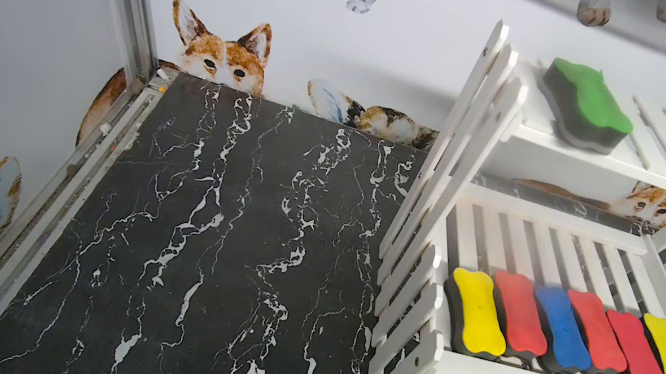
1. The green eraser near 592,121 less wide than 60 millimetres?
yes
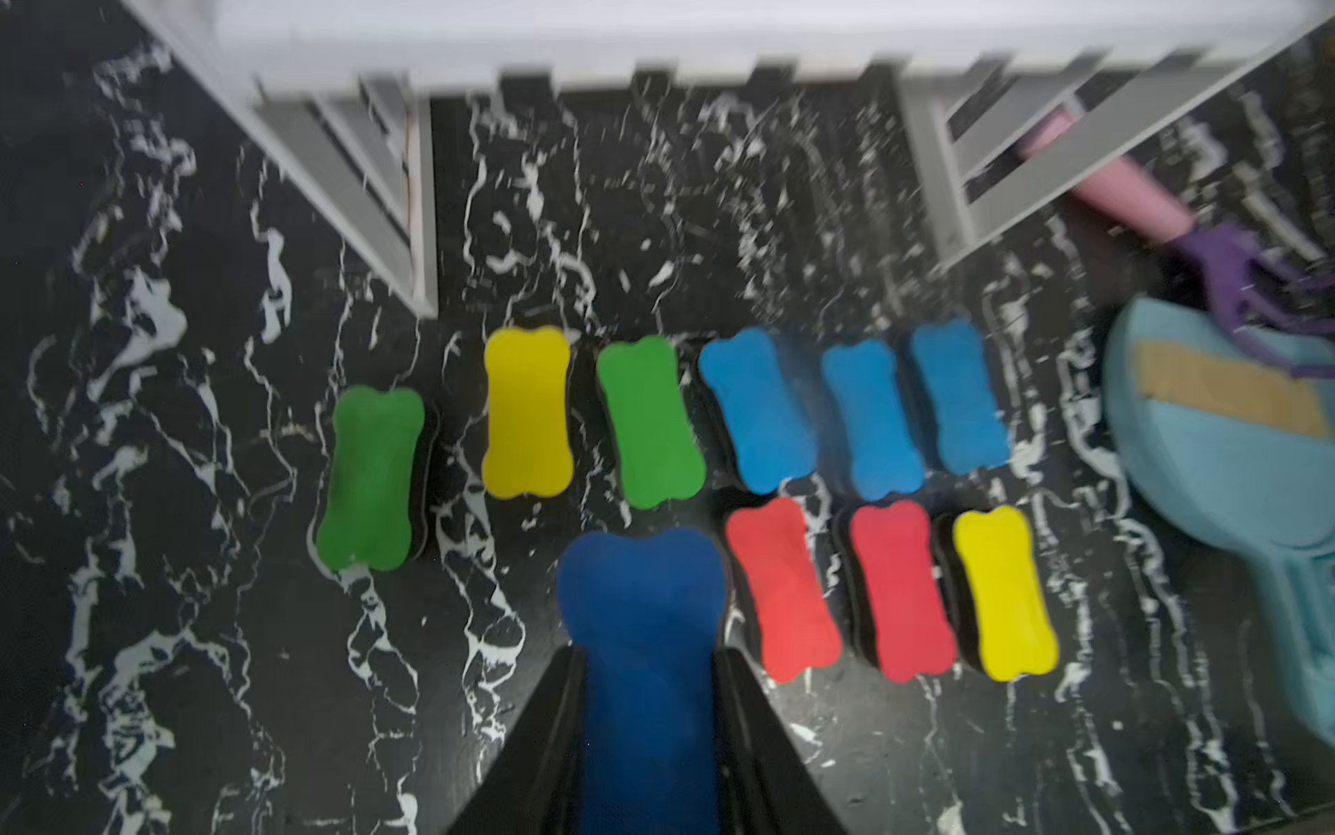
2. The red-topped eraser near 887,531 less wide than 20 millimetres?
no
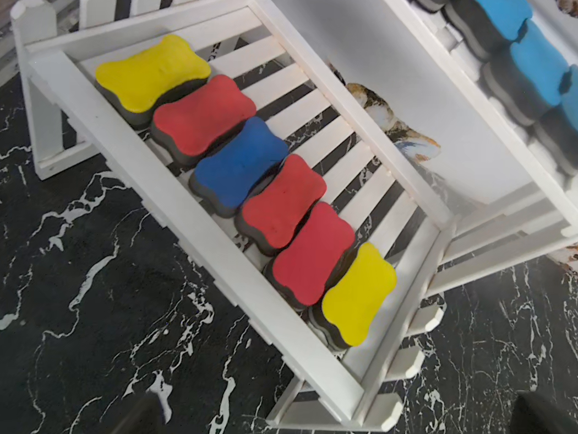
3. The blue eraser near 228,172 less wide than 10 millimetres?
no
